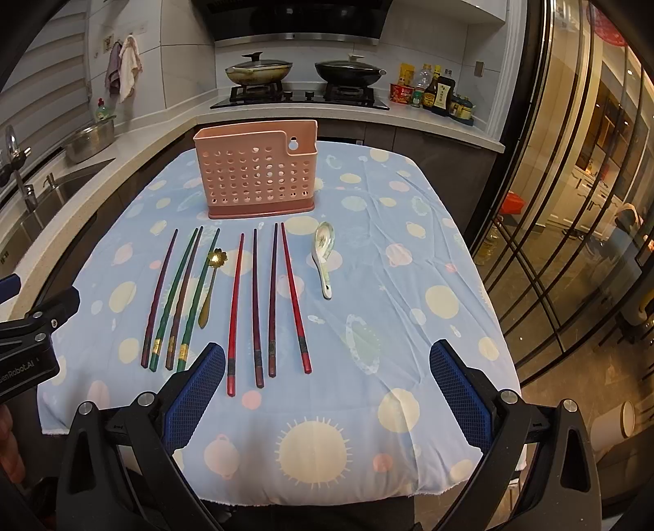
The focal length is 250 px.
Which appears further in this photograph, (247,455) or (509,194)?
(509,194)

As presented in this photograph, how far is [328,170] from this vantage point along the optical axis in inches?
21.13

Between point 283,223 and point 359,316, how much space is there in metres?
0.198

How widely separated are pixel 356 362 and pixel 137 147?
829 millimetres

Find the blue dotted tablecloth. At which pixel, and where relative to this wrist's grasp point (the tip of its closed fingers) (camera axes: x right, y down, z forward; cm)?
(409, 286), offset (10.7, -2.0, 20.1)

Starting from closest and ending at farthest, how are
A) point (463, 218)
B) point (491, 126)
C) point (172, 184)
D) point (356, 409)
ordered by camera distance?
point (356, 409), point (172, 184), point (491, 126), point (463, 218)

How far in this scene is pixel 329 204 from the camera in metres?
0.441

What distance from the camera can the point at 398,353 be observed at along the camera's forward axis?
26.2 cm

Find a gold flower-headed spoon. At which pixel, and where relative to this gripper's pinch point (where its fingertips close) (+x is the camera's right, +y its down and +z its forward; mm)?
(209,282), offset (-157, -26, 178)

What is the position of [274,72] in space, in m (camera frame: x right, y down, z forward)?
(-0.241, -0.897, 0.837)

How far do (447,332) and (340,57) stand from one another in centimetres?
147.3

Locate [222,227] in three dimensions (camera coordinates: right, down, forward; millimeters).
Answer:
(-172, -77, 381)

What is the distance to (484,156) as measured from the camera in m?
0.899

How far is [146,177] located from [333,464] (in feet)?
2.657

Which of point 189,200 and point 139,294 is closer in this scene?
point 139,294

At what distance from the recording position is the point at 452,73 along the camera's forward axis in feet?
3.358

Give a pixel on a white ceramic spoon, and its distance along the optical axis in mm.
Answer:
(323, 253), 354 mm

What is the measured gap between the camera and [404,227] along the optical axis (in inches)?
16.41

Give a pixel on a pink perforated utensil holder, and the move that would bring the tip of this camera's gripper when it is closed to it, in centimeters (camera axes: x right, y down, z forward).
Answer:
[258,172], offset (-10.7, -19.0, 21.8)

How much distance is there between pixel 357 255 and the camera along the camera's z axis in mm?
360

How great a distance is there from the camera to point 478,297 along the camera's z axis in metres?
0.328
